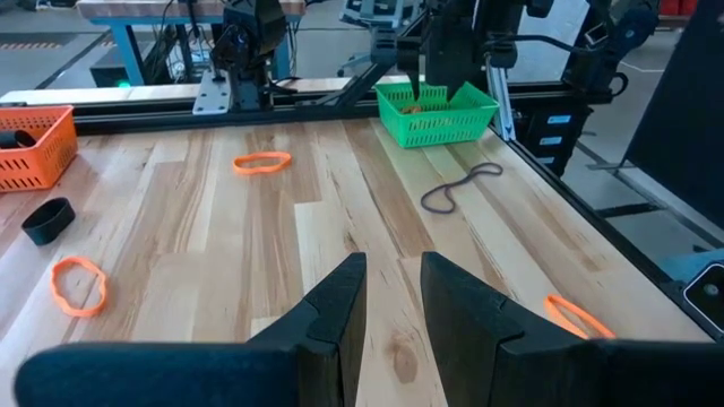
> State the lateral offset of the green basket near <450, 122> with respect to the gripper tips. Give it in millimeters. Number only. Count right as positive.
107
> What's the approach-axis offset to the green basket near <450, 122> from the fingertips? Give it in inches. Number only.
16.3
